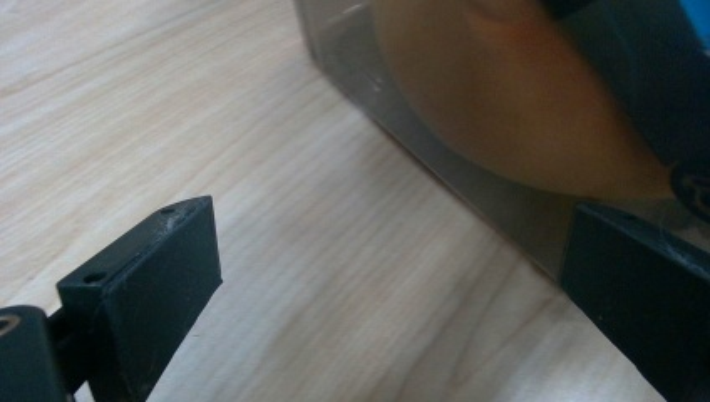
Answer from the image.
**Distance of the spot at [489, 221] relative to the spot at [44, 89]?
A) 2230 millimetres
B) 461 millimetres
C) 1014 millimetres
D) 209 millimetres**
D

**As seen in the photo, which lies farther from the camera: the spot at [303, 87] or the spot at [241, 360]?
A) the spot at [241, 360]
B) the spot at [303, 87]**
B

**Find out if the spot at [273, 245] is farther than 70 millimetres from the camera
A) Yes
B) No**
A

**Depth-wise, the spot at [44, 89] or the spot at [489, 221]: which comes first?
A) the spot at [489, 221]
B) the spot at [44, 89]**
A

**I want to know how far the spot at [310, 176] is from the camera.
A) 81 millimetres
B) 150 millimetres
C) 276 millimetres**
B

